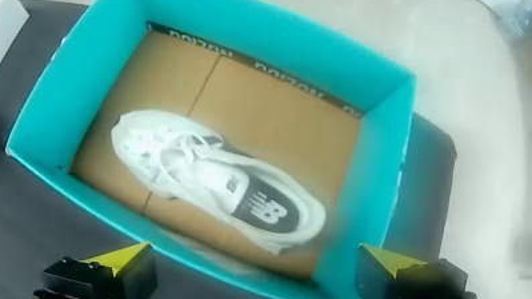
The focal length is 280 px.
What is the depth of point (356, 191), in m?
0.354
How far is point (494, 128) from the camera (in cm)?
141.2
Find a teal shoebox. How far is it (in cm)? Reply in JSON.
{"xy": [316, 56], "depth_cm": 35.1}
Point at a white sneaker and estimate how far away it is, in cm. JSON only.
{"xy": [183, 162], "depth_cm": 30.8}
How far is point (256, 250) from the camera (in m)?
0.365
